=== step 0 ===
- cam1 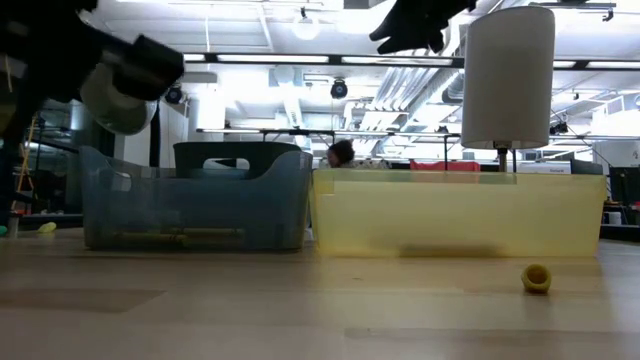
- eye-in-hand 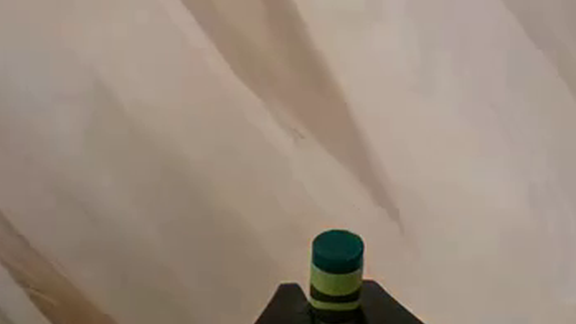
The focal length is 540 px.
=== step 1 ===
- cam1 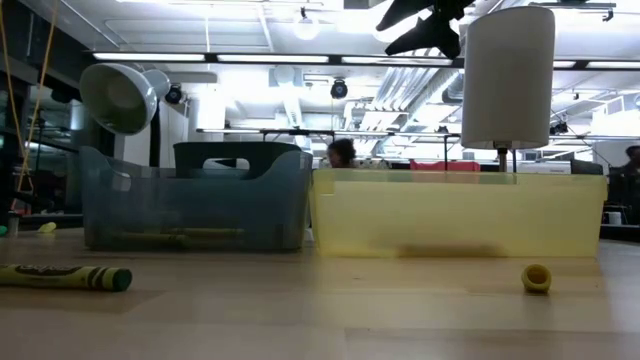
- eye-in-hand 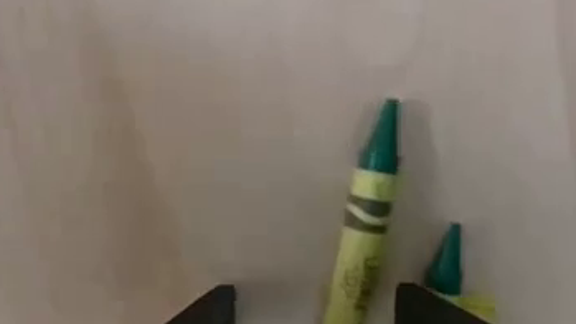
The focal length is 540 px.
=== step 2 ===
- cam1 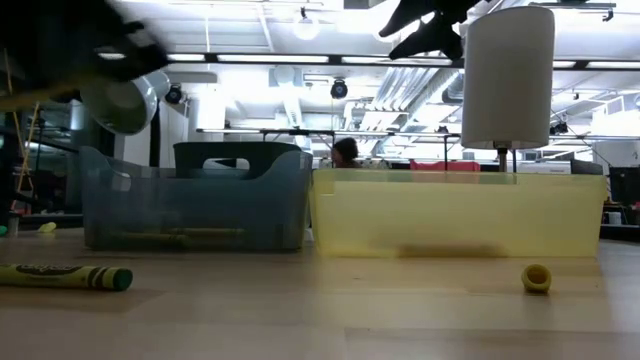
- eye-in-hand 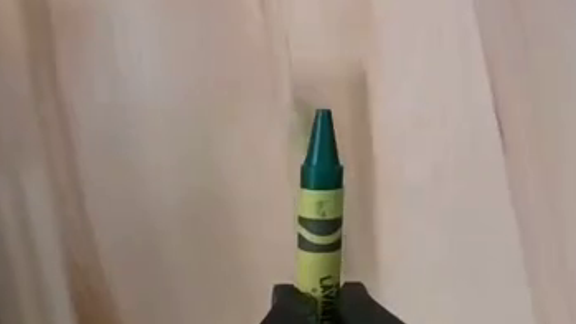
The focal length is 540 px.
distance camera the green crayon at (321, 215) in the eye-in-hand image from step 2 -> 3.9 inches.
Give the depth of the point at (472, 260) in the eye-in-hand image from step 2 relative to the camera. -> 8.4 inches.
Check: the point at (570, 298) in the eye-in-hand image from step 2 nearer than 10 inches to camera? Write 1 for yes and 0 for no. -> 1
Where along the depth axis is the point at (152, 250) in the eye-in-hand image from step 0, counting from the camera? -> 6.5 inches.
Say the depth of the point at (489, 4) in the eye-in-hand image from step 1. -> 4.4 inches.
